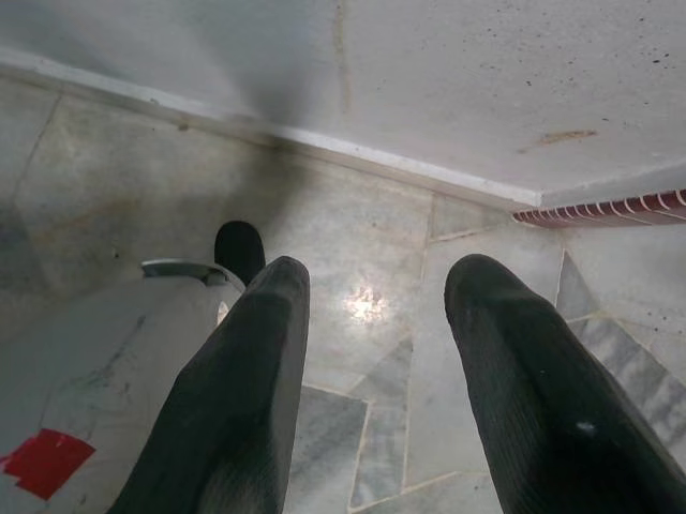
closest to cam between pixel x=664, y=154 and pixel x=121, y=105? Answer: pixel x=664, y=154
Roughly how far is pixel x=121, y=105 from pixel x=48, y=82 in the actual scene? (in m) Answer: 0.086
the camera and pixel x=363, y=429 less than 0.43 meters apart? Answer yes or no. Answer: no
Give me the range from the camera to pixel x=192, y=182. (in m) Answer: 0.620
